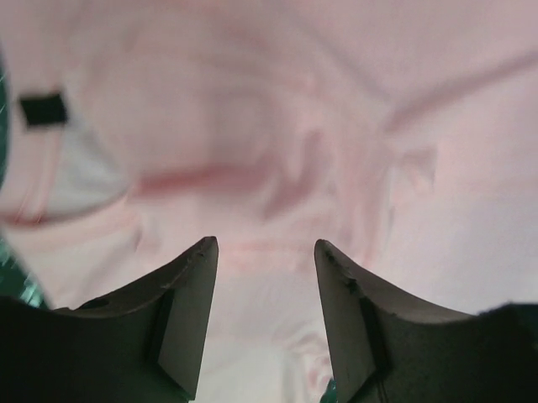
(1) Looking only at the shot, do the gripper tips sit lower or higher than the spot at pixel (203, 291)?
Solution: Higher.
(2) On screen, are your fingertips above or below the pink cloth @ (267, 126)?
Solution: Below.
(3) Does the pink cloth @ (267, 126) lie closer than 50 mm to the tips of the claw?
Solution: No.
